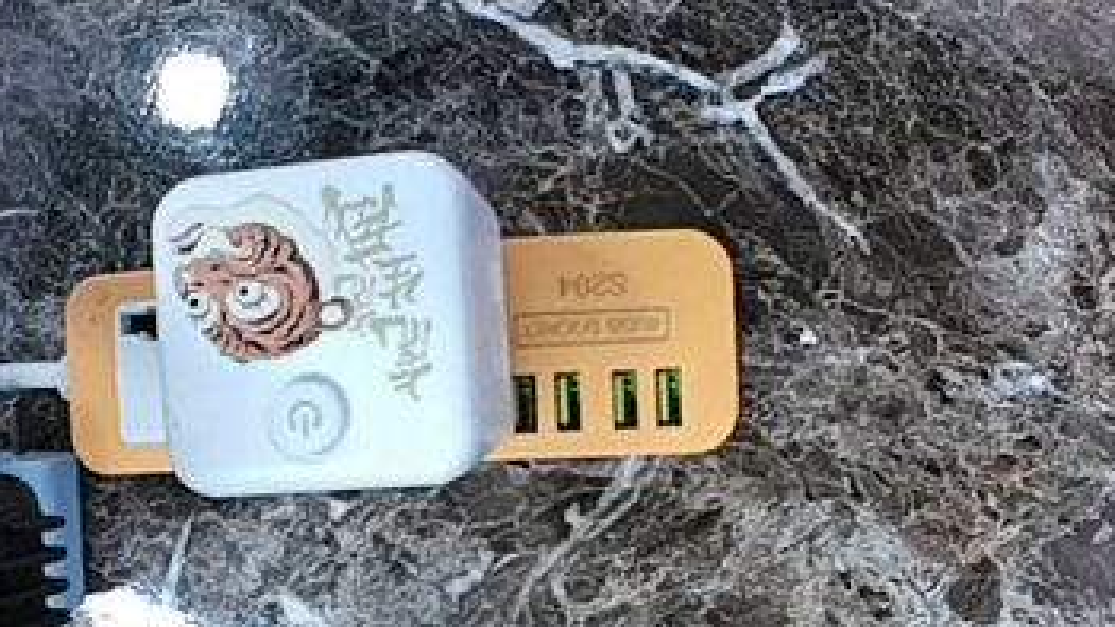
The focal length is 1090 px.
Pick right or left: which side of the white adapter block near (x=332, y=291) is the orange power strip on in the image?
[A] right
[B] left
-> [A]
Fingers open to 100 mm. Is the white adapter block near (x=332, y=291) narrow enough for them?
[A] No
[B] Yes
-> [B]
